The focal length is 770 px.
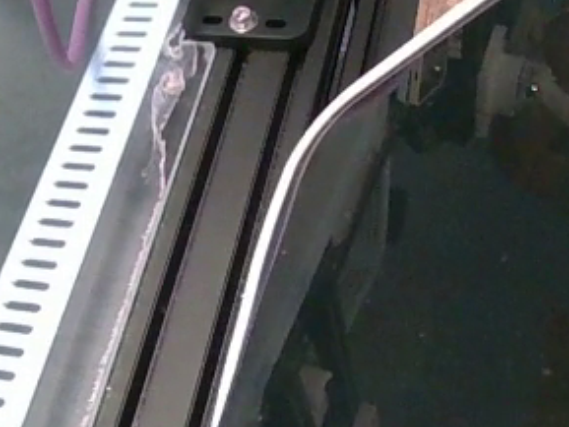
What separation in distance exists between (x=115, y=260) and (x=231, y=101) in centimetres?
10.3

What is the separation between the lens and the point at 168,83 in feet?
1.333

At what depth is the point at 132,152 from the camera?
0.389m

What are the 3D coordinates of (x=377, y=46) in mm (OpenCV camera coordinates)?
(48, -87, 402)

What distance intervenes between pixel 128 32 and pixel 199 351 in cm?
19.6

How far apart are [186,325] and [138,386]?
0.033 meters

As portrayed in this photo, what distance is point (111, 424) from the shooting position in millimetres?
321

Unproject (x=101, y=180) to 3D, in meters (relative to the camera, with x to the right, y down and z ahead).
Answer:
(-0.091, -0.016, 0.384)

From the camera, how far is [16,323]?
351mm

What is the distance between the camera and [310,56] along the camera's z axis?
1.325 feet

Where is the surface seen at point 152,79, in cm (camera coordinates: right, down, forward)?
(-7.0, -7.1, 41.1)

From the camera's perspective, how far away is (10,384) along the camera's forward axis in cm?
33.6

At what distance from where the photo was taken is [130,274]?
1.165 feet

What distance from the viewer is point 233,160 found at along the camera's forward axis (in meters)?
0.378

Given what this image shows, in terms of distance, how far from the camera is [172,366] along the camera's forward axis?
330 millimetres

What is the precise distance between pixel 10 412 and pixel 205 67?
0.645ft
